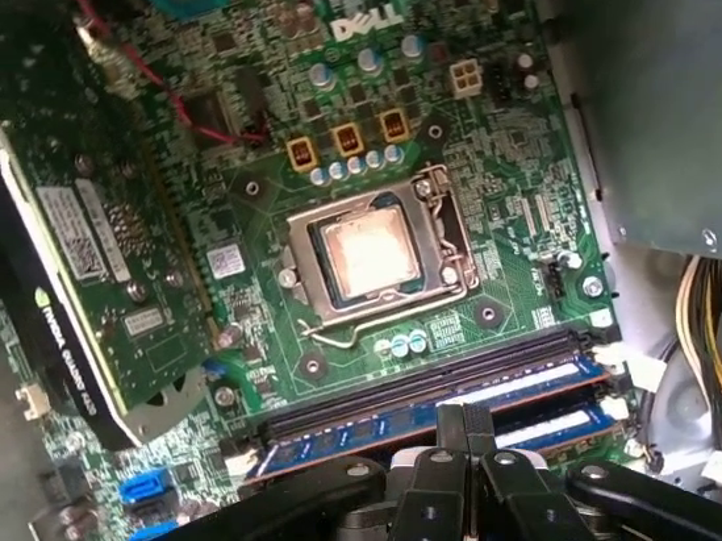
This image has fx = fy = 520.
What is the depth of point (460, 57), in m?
0.197
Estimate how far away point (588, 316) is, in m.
0.212
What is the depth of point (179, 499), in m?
0.220
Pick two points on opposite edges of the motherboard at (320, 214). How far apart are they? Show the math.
True size ≈ 17.7 cm
Opposite edges: (50, 264), (575, 167)
Size in pixels = √((575 - 50)² + (264 - 167)²) = 534 px
